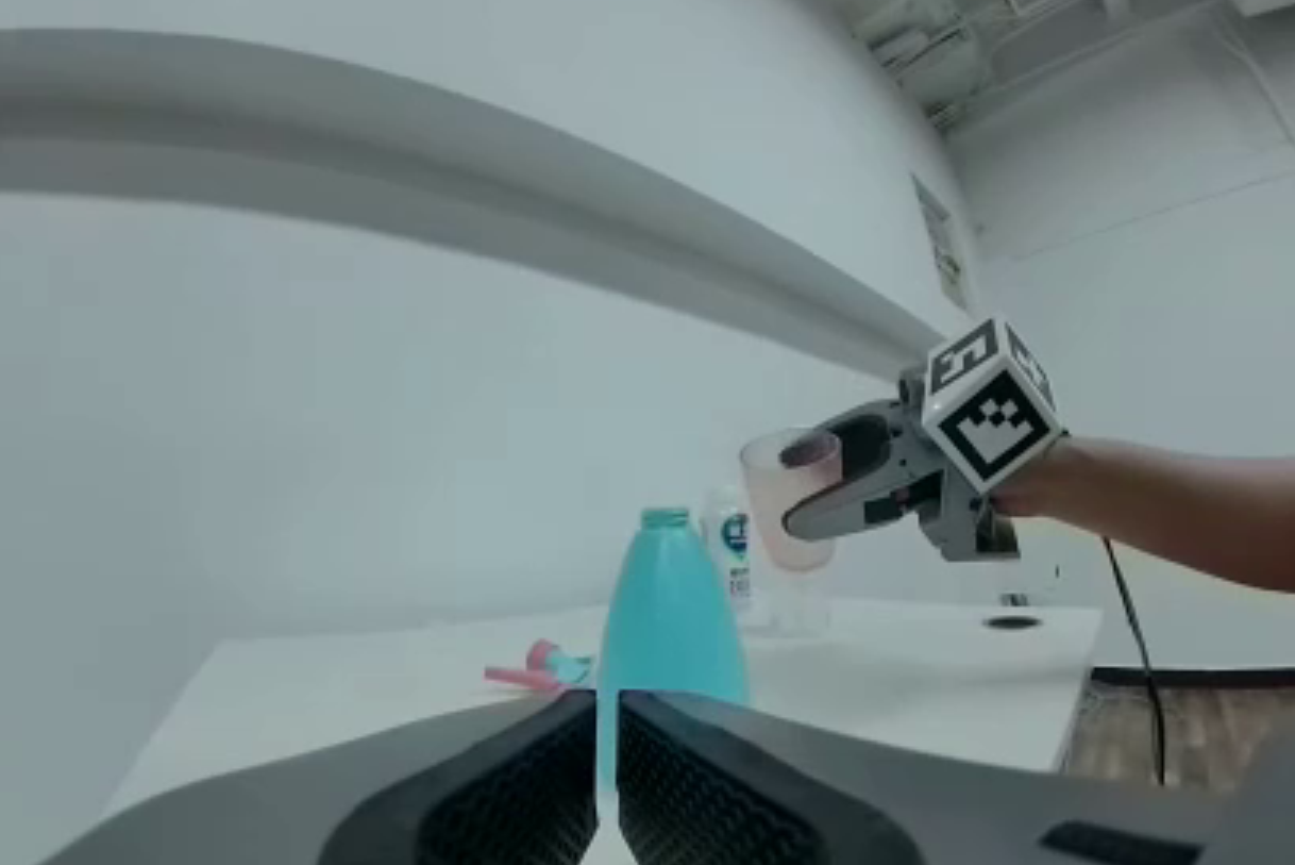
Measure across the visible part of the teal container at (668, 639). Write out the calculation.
True span: about 6.9 cm
Opposite edges: (601, 660), (741, 660)
Span in the image = 741 - 601 = 140 px
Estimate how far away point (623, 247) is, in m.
0.921
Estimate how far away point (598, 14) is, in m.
0.765
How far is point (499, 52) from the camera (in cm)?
62.8
